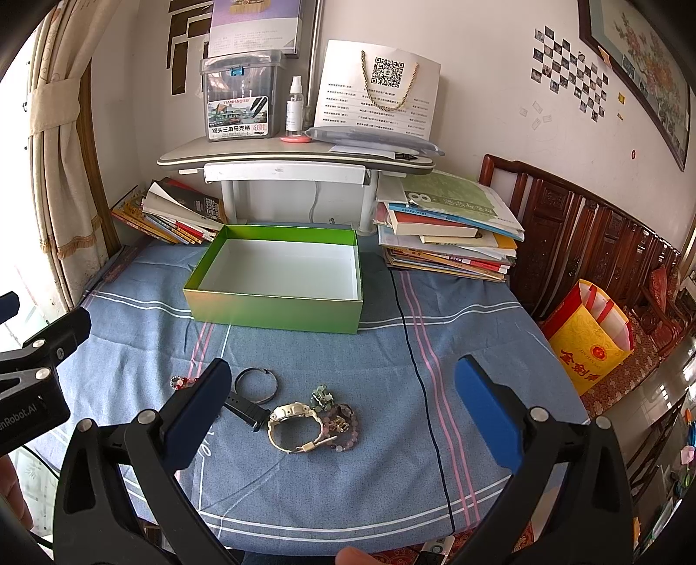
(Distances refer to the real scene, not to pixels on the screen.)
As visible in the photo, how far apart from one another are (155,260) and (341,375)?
1.607 feet

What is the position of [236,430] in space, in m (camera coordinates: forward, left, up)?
(0.277, 0.134, -0.183)

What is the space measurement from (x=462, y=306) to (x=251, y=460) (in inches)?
17.26

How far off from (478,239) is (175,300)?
1.979ft

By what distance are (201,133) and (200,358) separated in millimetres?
541

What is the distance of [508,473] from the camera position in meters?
0.237

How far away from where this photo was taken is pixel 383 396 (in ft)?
1.112

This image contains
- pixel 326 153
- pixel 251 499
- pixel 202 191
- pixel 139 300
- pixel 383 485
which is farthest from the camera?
pixel 202 191

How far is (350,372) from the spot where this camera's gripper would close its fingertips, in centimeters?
25.2

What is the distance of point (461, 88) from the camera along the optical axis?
49.3 cm

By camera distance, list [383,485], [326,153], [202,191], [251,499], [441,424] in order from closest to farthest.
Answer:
[251,499] → [383,485] → [441,424] → [326,153] → [202,191]

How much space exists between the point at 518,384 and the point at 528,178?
25.12 inches

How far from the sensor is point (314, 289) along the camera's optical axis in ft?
1.598

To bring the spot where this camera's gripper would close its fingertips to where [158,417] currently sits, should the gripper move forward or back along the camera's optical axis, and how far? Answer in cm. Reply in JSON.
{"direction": "back", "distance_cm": 7.0}

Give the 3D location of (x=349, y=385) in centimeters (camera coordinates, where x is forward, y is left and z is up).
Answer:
(34.9, -0.6, -14.1)

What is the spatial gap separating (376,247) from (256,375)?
1.331ft

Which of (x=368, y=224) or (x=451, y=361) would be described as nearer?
(x=451, y=361)

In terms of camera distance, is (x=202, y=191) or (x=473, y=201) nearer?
(x=473, y=201)

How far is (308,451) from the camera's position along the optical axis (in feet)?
0.866

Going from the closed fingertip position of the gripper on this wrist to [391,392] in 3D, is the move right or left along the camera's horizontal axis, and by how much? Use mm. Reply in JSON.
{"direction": "right", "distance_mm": 64}

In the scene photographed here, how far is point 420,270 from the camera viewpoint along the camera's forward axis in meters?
0.542

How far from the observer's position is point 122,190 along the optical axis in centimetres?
48.9

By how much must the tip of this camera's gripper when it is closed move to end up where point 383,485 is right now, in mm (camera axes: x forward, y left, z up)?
(111, -44, -196)

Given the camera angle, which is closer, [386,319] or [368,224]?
[386,319]

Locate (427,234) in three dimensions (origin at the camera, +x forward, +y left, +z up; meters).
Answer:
(0.472, -0.154, 0.090)

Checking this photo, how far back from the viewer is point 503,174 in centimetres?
64.4

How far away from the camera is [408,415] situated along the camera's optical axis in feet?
1.036
